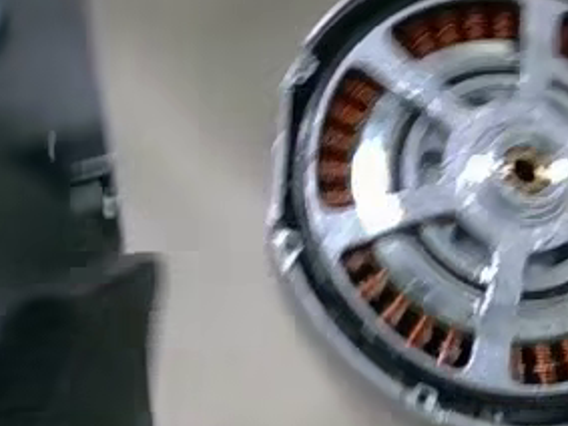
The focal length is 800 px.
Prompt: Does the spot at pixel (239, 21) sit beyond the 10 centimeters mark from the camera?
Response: Yes.

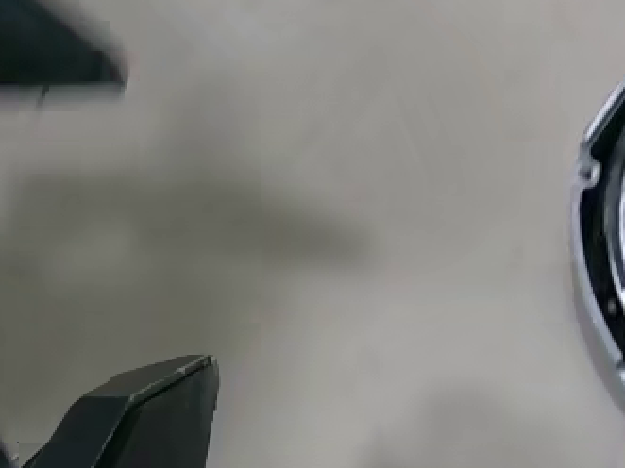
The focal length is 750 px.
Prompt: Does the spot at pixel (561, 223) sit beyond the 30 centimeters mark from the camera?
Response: No.

